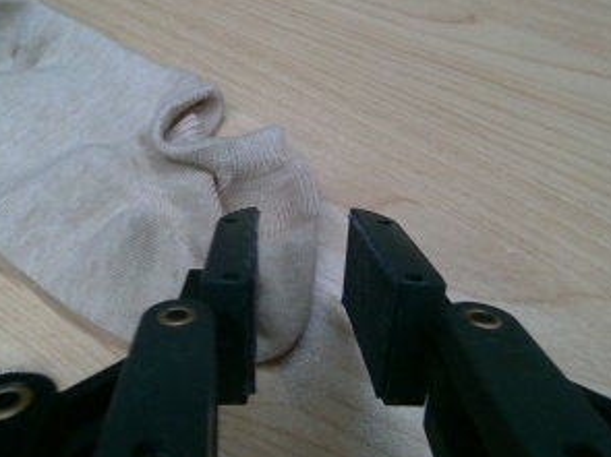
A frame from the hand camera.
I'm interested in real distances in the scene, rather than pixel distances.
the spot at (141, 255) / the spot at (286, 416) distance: 5.0 cm
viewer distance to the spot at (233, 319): 7.3 cm
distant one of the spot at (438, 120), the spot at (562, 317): the spot at (438, 120)
